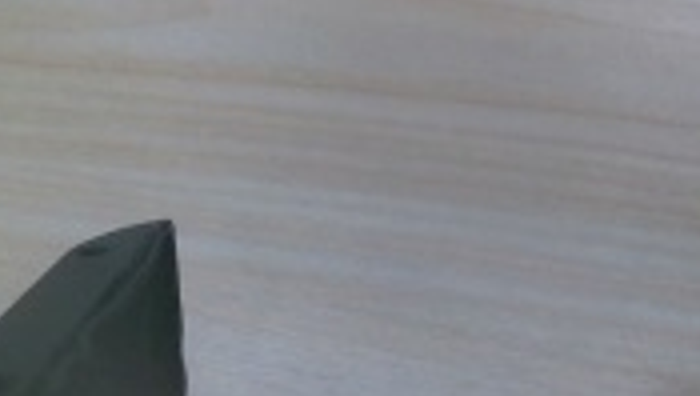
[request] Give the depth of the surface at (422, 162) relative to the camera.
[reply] The photo places the surface at (422, 162) at a depth of 14.3 cm.
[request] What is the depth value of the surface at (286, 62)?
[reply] From the viewpoint of this photo, the surface at (286, 62) is 15.6 cm away.
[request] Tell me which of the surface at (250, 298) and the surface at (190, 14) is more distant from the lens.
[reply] In this photo, of the surface at (250, 298) and the surface at (190, 14), the more distant one is the surface at (190, 14).
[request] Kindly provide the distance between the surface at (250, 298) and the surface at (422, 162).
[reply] A string stretched from the surface at (250, 298) to the surface at (422, 162) would measure 3.6 cm.
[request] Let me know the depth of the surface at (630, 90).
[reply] The surface at (630, 90) has a depth from the camera of 14.7 cm.
